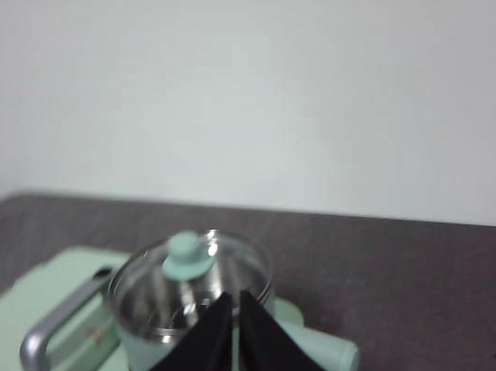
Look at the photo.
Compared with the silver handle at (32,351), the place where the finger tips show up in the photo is higher.
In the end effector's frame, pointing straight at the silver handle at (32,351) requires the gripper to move down.
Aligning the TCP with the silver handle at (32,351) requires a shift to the left.
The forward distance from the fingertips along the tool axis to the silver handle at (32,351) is 200 mm.
